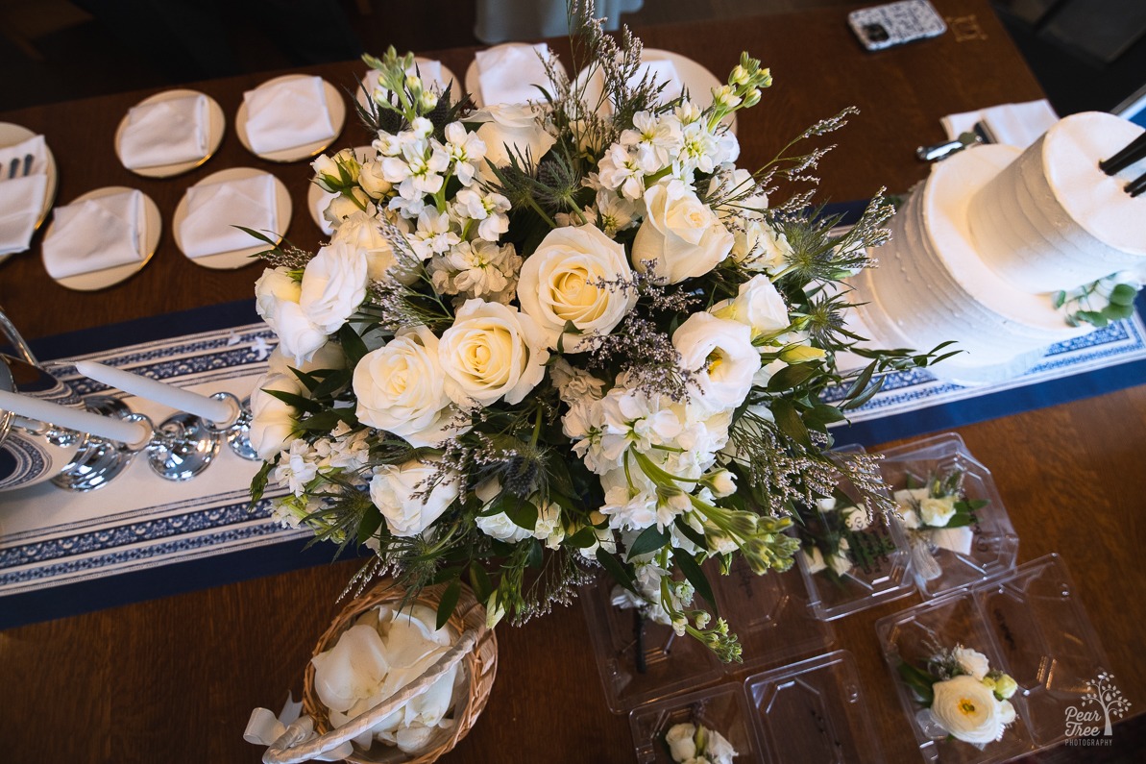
<question>Tell me which of the white folded napkin at <1005, 122> and the cake tier at <952, 274> is more distant from the lens.</question>
<answer>The white folded napkin.</answer>
<question>Of the spot at <81, 216> and the white taper candle at <159, 392>, which one is farther from the camera?</question>
<answer>The spot at <81, 216>.</answer>
<question>Next, the distance between the white folded napkin at <1005, 122> and the white taper candle at <159, 392>. Use inches.</question>
<answer>Approx. 45.1 inches.</answer>
<question>Q: distance between the spot at <7, 17> and the cake tier at <952, 274> (inches)?</question>
<answer>Approx. 71.8 inches.</answer>
<question>Which is closer to the camera if you compare the spot at <21, 572> and the spot at <7, 17>?</question>
<answer>The spot at <21, 572>.</answer>
<question>Calculate the distance from the spot at <81, 216> to the spot at <274, 554>. Use inches.</question>
<answer>Approx. 19.7 inches.</answer>
<question>Along the viewing direction, how far away is the spot at <274, 554> (inches)?</question>
<answer>Approx. 33.2 inches.</answer>
